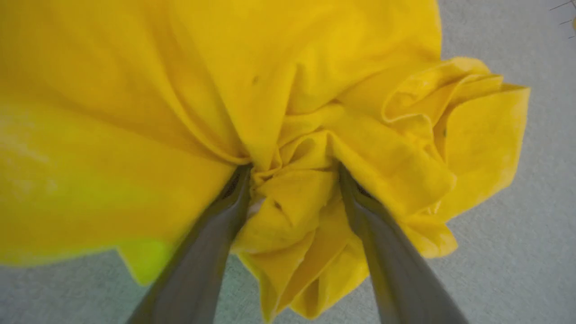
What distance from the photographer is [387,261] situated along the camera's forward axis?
6.6cm

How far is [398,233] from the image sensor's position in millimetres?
71

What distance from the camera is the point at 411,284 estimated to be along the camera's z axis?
2.26 inches

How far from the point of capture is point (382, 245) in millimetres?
70

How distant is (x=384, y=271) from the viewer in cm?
6.4
